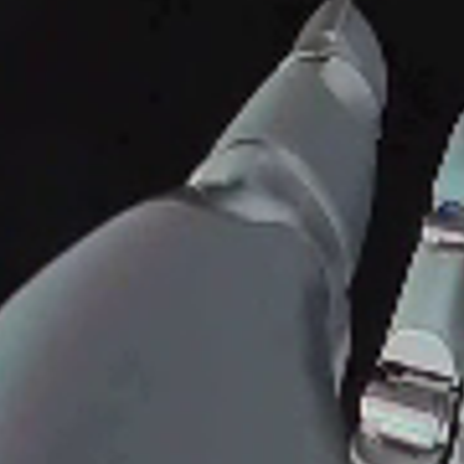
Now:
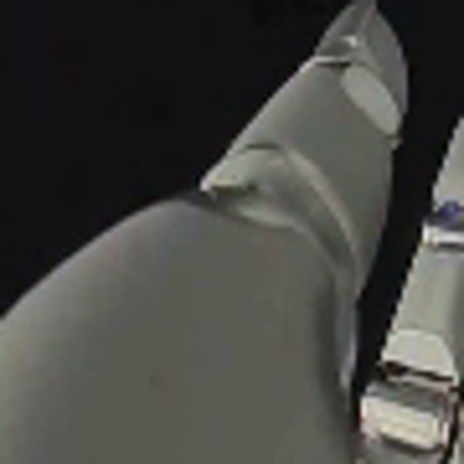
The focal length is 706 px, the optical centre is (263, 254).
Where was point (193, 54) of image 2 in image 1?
[213, 76]
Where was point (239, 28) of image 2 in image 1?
[259, 50]
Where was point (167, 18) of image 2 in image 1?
[187, 41]
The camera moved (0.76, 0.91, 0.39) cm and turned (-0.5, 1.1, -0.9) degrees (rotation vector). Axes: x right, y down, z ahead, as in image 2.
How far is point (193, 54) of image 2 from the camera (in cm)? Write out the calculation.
In image 1: (213, 76)
Lens distortion: too large to triangulate
Depth ≈ 62.0 cm
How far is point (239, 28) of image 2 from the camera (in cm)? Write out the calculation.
In image 1: (259, 50)
Lens distortion: too large to triangulate
Depth ≈ 61.1 cm
